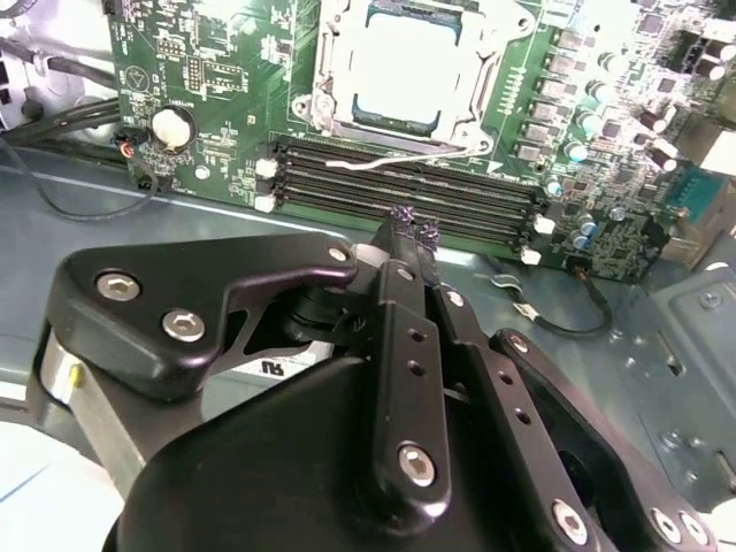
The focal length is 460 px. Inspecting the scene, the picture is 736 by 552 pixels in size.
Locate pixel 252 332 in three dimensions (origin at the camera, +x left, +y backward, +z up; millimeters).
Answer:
(26, -104, -14)

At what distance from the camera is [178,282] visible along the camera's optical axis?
0.262ft

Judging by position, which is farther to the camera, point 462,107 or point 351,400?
point 462,107

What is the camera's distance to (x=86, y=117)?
25.4 cm

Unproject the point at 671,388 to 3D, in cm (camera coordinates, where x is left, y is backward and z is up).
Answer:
(-12.8, -18.9, -4.8)

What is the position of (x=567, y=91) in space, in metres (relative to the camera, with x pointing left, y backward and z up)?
(-0.095, -0.213, 0.086)

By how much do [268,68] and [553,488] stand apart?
21.6 cm

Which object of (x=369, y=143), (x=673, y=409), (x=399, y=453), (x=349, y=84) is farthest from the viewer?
(x=369, y=143)

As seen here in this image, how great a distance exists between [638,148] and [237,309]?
0.22 m

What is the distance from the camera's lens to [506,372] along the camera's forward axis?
0.313ft

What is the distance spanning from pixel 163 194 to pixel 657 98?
0.26 m

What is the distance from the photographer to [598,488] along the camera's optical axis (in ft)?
0.29

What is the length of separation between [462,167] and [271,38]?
0.371 feet

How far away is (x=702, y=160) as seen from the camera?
0.20 meters

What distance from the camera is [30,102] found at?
0.26 metres

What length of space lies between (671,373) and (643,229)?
0.299ft

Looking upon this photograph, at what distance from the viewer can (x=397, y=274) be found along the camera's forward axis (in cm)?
11.8

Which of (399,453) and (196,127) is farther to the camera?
(196,127)

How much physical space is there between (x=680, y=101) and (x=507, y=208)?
9.1 cm

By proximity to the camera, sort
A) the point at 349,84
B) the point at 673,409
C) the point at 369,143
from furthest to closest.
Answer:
1. the point at 369,143
2. the point at 349,84
3. the point at 673,409

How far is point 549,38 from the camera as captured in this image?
0.665ft

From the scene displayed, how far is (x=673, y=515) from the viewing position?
0.08m

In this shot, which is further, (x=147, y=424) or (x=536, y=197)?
(x=536, y=197)
